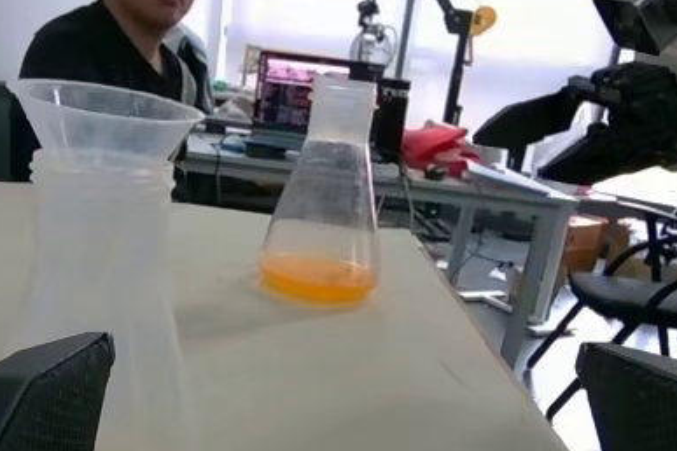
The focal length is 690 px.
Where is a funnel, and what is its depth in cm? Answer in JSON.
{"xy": [74, 114], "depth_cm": 17.7}
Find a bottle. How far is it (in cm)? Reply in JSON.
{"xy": [319, 257], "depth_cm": 51.2}
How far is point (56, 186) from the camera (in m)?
0.183
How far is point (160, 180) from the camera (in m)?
0.196
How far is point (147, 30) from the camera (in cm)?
105.8
